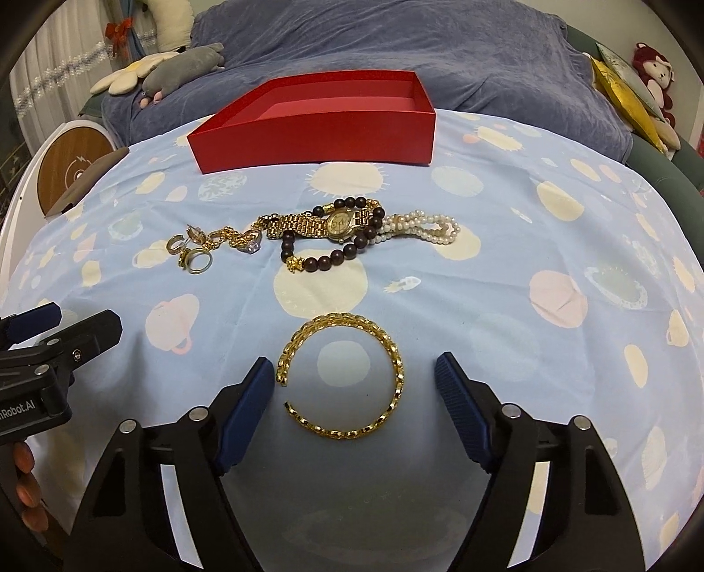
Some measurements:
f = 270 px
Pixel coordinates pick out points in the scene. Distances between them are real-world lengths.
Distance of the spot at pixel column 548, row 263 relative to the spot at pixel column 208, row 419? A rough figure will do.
21cm
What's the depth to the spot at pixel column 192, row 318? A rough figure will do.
14cm
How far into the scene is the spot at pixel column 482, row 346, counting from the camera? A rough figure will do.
12cm
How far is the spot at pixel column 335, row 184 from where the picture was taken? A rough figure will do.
20cm
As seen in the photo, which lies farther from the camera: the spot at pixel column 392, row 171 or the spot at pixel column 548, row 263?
the spot at pixel column 392, row 171
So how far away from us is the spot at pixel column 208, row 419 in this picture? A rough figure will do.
7cm
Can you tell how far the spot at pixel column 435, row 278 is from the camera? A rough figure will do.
15cm
